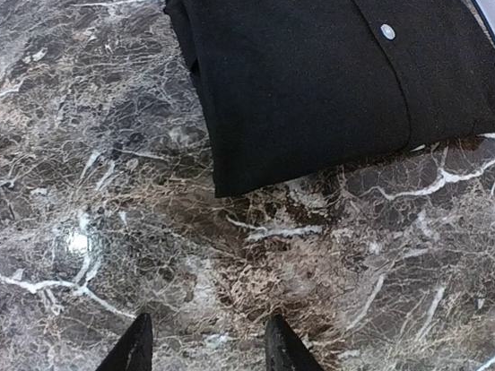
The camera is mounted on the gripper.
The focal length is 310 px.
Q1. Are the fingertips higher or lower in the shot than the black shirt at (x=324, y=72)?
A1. Lower

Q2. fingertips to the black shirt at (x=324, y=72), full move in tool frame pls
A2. Right: 2.6 inches, up: 2.7 inches, forward: 4.4 inches

